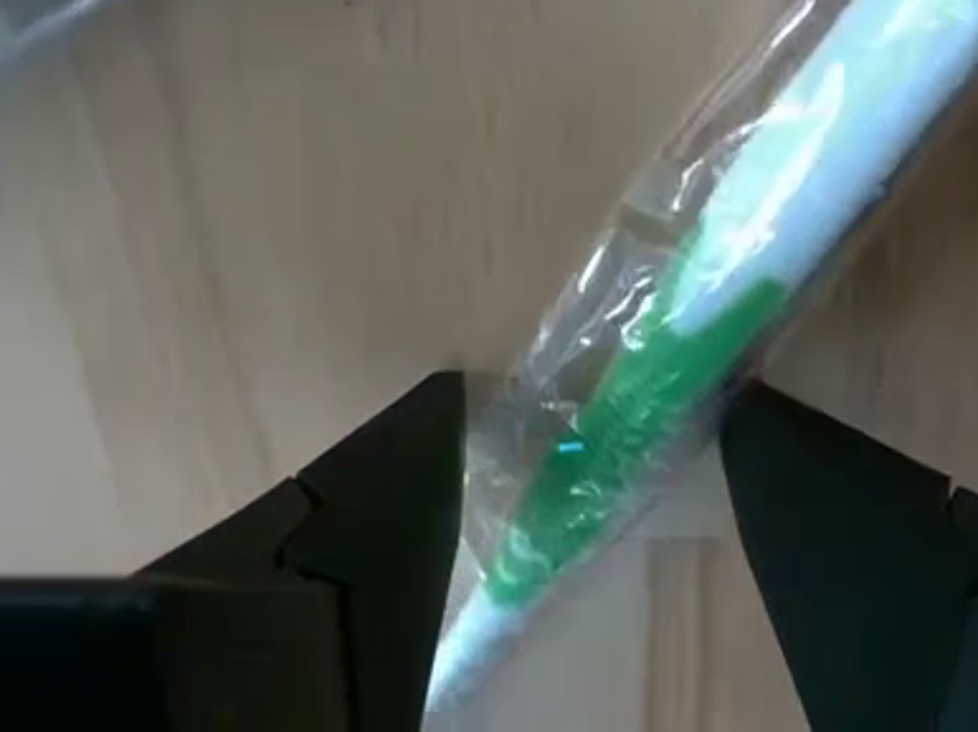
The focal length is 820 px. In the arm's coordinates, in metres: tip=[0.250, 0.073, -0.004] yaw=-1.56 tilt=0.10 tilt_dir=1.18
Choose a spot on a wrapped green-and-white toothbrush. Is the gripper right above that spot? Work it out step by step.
Wrapped green-and-white toothbrush: at (774, 254)
Spot straight below the gripper: (600, 425)
Offset right in the picture ≈ 0.016 m
Offset up in the picture ≈ 0.030 m
Picture right, in the arm's axes = (cos(yaw), sin(yaw)) = (cos(-1.56), sin(-1.56)) = (0.011, -1.000)
Picture up, in the arm's axes = (-sin(yaw), cos(yaw)) = (1.000, 0.011)
Move = offset right × picture right + offset up × picture up = 0.016 × (0.011, -1.000) + 0.030 × (1.000, 0.011) = (0.030, -0.016) m
Goal = tip + move = (0.250, 0.073) + (0.030, -0.016) = (0.280, 0.057) m
Distance to move = √(0.030² + (-0.016)²) = 0.034 m
Lined up (within 0.02 m)? 0.034 ≥ 0.02, so no
